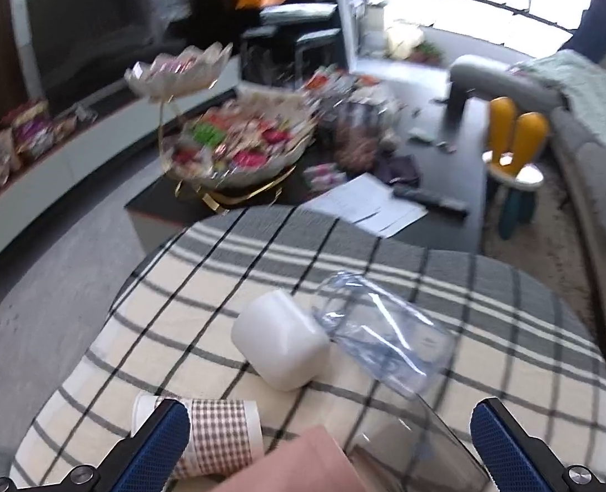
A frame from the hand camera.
I'm checking: the dark coffee table @ (457,156) further than 540 millimetres from the camera?
Answer: yes
I'm checking: the tiered snack bowl @ (235,150) further than 1000 millimetres from the camera?
Answer: no
I'm checking: the white cup @ (281,348) further than 100 millimetres from the camera?
Answer: yes
I'm checking: the checked paper cup @ (218,437) further than 110 millimetres from the camera?
Answer: yes
